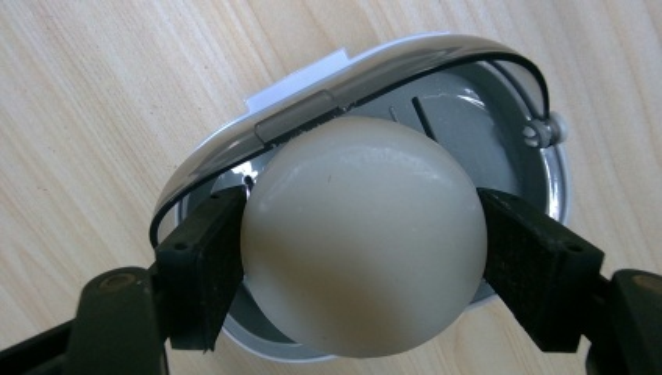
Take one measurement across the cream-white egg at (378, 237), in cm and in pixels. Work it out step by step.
True span ≈ 5.8 cm
Opposite edges: (242, 237), (486, 237)
Apparent span = 486 - 242 = 244 px
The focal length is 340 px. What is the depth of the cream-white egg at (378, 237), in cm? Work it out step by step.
Distance from the camera = focal length * true span / apparent span = 340 * 5.8 / 244 = 8.1 cm
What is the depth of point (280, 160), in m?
0.08
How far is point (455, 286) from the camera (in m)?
0.08
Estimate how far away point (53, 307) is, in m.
0.18
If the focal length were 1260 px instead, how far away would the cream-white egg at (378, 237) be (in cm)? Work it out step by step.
Distance from the camera = focal length * true span / apparent span = 1260 * 5.8 / 244 = 30.0 cm
